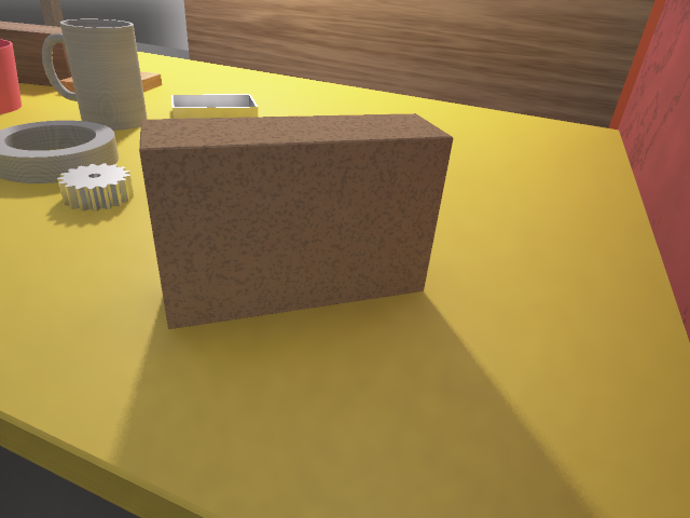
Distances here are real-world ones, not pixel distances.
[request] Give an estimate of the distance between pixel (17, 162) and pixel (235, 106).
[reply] 31.3 cm.
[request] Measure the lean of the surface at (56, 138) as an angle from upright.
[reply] 0°.
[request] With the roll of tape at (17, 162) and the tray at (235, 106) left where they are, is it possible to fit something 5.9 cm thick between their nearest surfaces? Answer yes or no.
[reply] Yes.
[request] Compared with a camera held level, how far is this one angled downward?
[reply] 32°.
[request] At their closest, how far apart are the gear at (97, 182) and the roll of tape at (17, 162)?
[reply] 2.0 cm.
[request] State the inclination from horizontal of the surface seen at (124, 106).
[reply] 90°.
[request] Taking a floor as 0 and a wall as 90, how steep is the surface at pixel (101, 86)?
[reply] 90°.
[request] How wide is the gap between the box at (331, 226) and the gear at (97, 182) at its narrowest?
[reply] 12.5 cm.
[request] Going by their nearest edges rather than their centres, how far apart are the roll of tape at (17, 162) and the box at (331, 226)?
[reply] 19.8 cm.
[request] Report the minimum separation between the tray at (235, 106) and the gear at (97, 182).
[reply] 19.0 cm.
